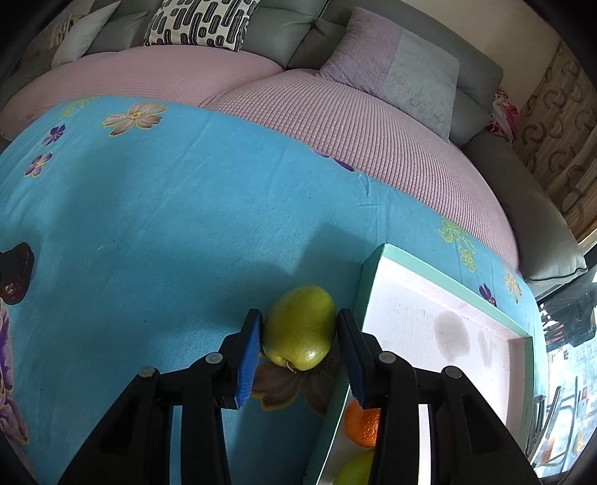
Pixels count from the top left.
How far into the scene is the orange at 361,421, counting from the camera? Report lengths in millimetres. 92
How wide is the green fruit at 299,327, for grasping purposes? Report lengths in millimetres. 35
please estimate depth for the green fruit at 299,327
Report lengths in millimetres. 102
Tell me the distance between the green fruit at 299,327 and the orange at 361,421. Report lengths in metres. 0.06
